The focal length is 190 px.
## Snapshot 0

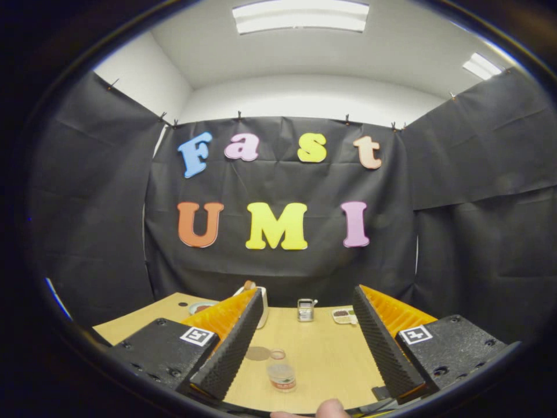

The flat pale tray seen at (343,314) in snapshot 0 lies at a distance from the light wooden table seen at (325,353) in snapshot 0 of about 26.8 centimetres.
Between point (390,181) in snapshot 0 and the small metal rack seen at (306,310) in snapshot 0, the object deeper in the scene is point (390,181) in snapshot 0.
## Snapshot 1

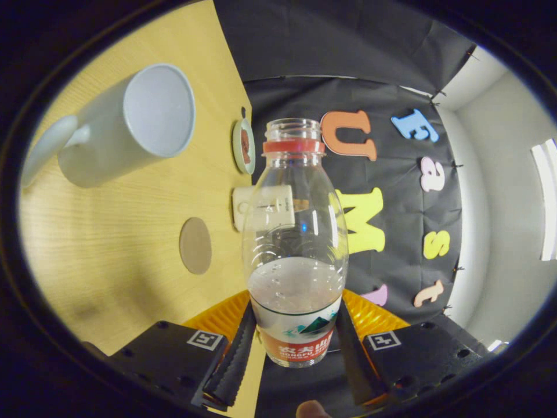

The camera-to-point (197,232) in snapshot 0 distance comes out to 110.8 centimetres.
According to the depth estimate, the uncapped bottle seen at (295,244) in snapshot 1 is 8.8 centimetres from the camera.
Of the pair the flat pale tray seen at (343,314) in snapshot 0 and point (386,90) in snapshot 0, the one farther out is point (386,90) in snapshot 0.
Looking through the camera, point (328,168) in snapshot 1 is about 83.6 centimetres away.
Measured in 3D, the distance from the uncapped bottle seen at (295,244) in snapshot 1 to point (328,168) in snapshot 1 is 81.4 centimetres.
